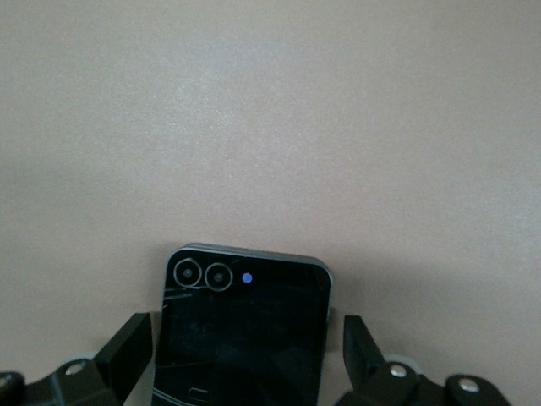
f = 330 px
Query: in gripper frame, up/down to the small squarish black phone at (254, 292)?
Result: 26mm up
Query: Measure the sideways offset of the small squarish black phone at (254, 292) from the jaws.
Result: 3mm right
Query: the depth at the small squarish black phone at (254, 292)?
Result: 138mm
